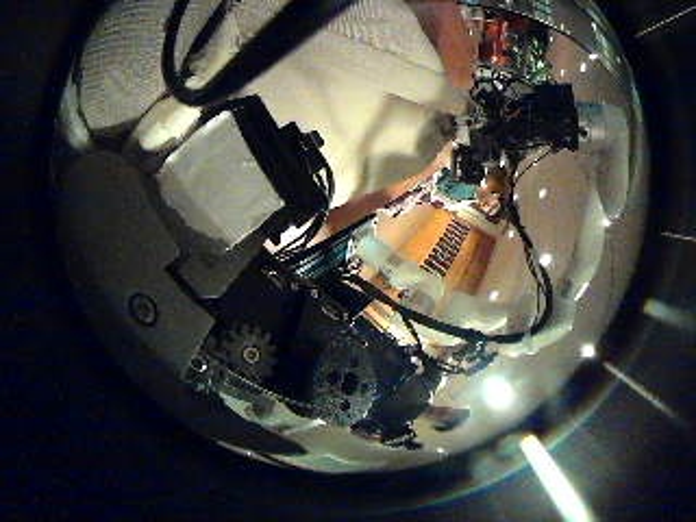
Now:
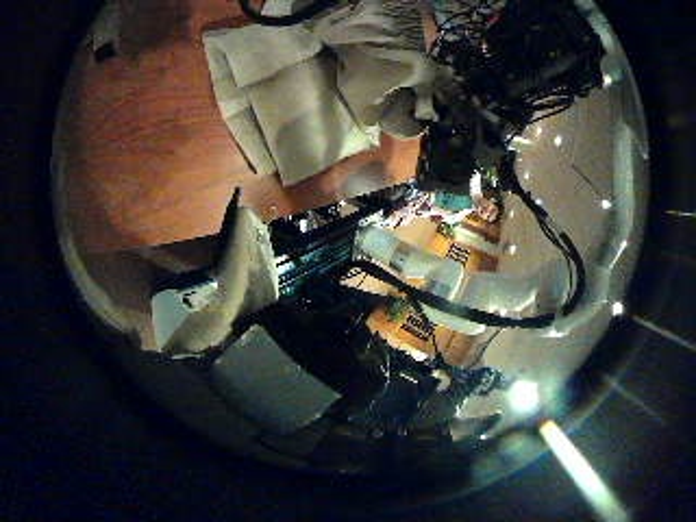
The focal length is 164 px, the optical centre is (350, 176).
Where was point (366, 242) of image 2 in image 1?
[359, 248]
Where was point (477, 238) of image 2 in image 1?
[478, 215]
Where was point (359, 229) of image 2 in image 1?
[353, 237]
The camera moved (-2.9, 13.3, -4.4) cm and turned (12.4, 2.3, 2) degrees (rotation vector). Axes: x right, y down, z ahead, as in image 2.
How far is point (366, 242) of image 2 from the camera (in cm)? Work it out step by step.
Match in image 1: (359, 248)
Lens distortion: small
Without the rotation = (359, 248) rotated by (-12.4, -2.3, -2) degrees = (357, 295)
Disparity in y = 295 - 242 = 53 px
Pixels from centre = 295 - 176 = 119 px
Depth = (focal length * move down - pixels from centre * move ahead) / disparity = (164 * 13.3 - 119 * (-4.4)) / 53 = (2181.2 - (-523.6)) / 53 = 2704.8 / 53 = 51.0 cm
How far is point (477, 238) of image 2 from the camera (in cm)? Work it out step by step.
Match in image 1: (478, 215)
Lens distortion: too large to triangulate
Depth by eye ≈ 510.1 cm
